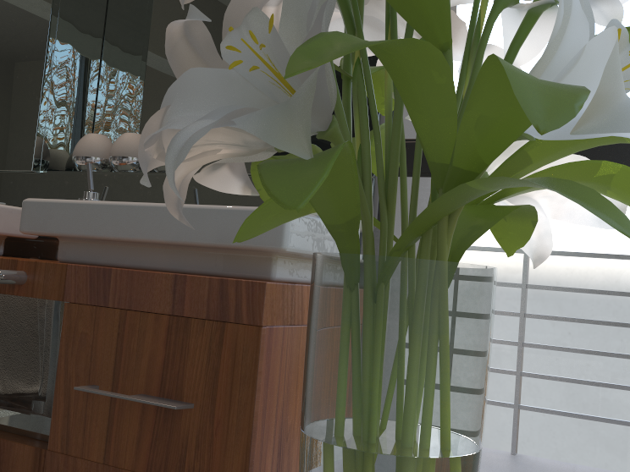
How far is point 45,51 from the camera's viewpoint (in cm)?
240

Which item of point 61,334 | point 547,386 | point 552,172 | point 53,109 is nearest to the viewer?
point 552,172

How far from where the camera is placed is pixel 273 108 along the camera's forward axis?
1.50ft

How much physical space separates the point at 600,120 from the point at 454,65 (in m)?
3.86

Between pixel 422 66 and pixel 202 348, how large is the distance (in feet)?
3.62

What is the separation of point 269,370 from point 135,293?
335 millimetres

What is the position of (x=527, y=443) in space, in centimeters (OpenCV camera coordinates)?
(106, 103, 375)

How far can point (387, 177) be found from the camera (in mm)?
579

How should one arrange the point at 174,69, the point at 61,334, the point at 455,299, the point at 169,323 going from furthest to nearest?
the point at 61,334 > the point at 169,323 > the point at 174,69 > the point at 455,299

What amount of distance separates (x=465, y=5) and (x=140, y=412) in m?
3.27

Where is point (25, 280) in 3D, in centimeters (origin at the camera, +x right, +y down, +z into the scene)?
(-65, 10, 170)

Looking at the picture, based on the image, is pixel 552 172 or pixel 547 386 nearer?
pixel 552 172

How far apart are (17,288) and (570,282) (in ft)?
9.52

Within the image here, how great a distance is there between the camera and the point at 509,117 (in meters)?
0.46

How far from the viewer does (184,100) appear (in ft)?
1.82

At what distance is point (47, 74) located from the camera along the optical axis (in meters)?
2.41

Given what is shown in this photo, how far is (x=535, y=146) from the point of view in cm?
60

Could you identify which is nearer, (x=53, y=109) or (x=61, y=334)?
(x=61, y=334)

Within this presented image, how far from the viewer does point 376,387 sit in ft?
1.66

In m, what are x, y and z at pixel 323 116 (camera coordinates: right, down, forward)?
(0.01, -0.08, 0.52)

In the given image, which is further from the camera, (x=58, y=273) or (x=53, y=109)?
(x=53, y=109)

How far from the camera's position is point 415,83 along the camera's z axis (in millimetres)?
465

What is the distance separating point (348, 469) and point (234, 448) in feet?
3.11
